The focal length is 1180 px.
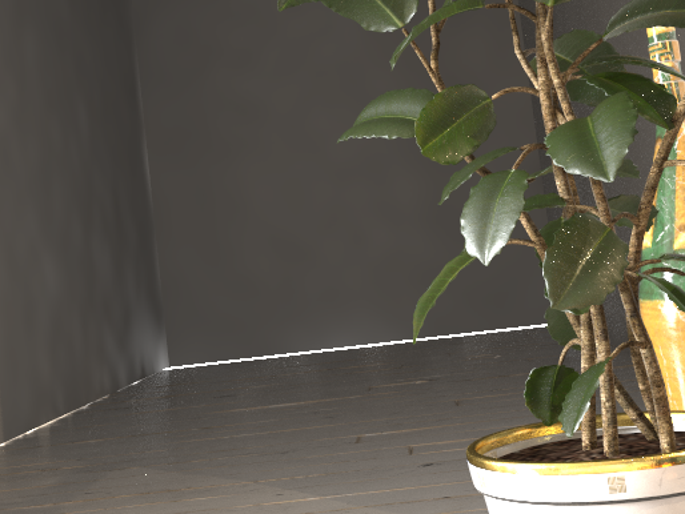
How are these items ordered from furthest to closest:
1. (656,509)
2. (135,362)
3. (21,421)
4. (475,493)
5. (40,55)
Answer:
1. (135,362)
2. (40,55)
3. (21,421)
4. (475,493)
5. (656,509)

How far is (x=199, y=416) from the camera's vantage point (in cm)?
491

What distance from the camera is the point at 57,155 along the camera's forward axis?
19.3ft

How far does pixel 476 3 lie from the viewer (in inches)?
57.7

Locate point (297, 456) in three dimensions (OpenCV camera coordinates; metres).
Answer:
(-0.13, 0.59, 3.56)

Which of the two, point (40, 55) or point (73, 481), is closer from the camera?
point (73, 481)

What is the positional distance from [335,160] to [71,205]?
2.37 meters

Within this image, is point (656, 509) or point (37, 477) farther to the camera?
point (37, 477)

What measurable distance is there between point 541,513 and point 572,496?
0.05 metres

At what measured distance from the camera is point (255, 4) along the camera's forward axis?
799cm

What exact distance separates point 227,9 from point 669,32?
245 inches

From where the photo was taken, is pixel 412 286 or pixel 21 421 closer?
pixel 21 421

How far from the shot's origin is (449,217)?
7916mm

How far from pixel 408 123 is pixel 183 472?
2.13 m

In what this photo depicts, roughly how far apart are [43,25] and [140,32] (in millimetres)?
2206

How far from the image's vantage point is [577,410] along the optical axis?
1390 millimetres

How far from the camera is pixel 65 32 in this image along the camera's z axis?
6.27 m

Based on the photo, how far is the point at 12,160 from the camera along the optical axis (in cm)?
519

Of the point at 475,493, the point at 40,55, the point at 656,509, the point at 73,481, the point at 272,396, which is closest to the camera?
the point at 656,509

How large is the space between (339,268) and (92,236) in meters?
2.05

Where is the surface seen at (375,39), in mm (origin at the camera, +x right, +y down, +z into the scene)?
(223, -1485, 7945)

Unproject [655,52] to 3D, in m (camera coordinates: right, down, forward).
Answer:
(0.56, -0.36, 2.08)

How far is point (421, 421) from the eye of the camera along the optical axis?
13.0ft
